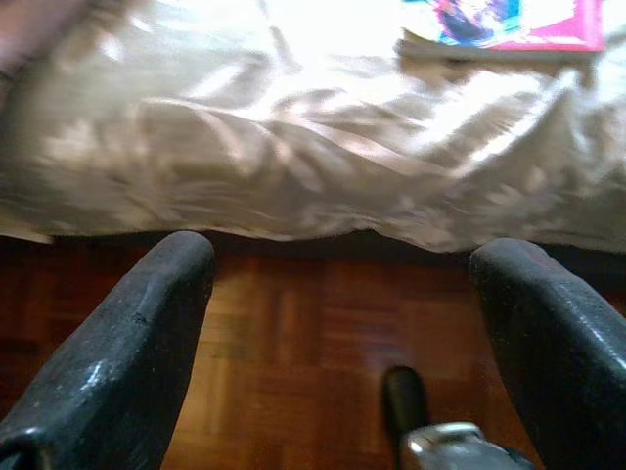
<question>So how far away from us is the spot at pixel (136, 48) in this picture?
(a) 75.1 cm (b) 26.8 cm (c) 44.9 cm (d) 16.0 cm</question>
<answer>b</answer>
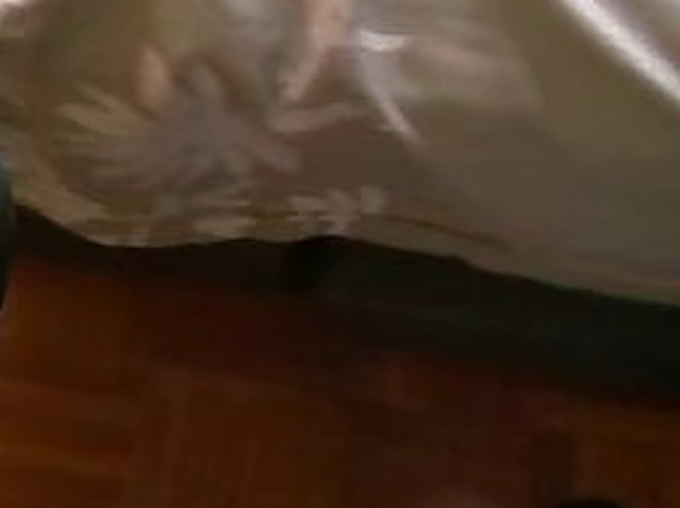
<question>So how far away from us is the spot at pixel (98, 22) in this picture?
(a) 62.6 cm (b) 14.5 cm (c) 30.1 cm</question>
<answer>c</answer>
